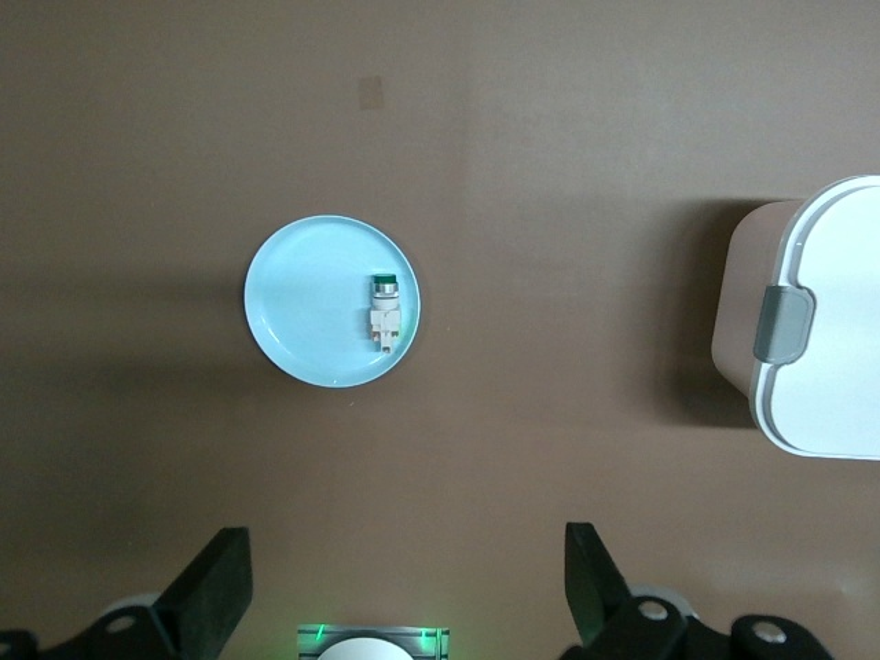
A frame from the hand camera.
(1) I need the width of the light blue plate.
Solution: Somewhere near 18.6 centimeters.
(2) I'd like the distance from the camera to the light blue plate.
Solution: Roughly 56.8 centimeters from the viewpoint.
